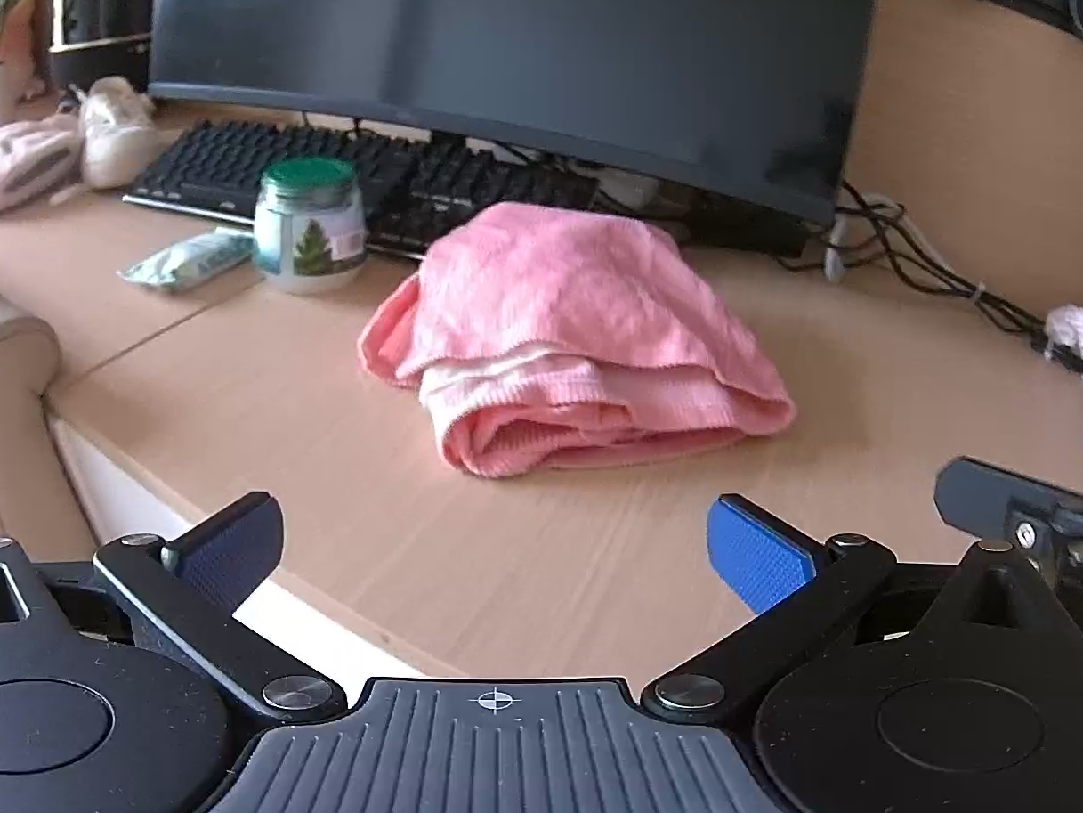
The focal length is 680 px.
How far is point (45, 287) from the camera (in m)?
0.448
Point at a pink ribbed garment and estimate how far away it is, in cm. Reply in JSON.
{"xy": [572, 338], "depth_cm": 33.2}
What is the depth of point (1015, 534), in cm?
12.1
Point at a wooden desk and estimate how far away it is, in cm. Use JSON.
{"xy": [314, 445], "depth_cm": 32.9}
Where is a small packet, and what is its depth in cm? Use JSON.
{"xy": [189, 263], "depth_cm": 45.5}
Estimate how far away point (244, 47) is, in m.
0.591
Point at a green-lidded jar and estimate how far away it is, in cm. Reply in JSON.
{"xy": [310, 227], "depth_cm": 43.3}
